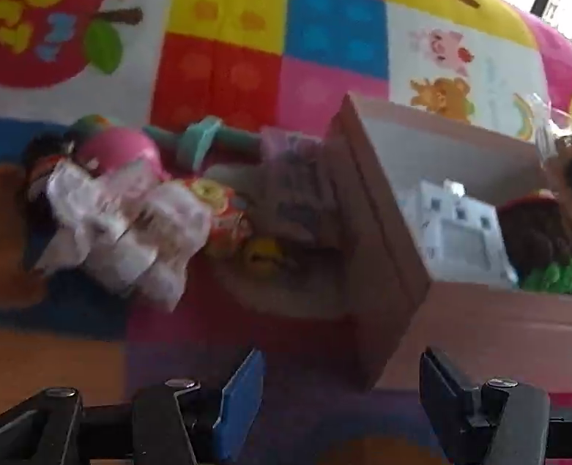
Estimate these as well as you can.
The distance from the camera to the white blocky toy at [458, 234] comes out to 10.4 in.
Pixel [189, 396] appears at a camera distance of 4.0 in.
Comparing pixel [452, 334] with pixel [41, 171], the object at greater depth is pixel [41, 171].
As the crow flies, pixel [240, 16] to pixel [452, 334] is 12.8 in.
The distance from the camera to pixel [194, 96] comes out to 15.9 in.
In camera coordinates, pixel [138, 90] has a depth of 15.4 in.
The vector from pixel [189, 396] to the white blocky toy at [458, 234] has a length of 7.7 in.
A string stretched from pixel [171, 129] to pixel [138, 90] would measure 1.6 in.
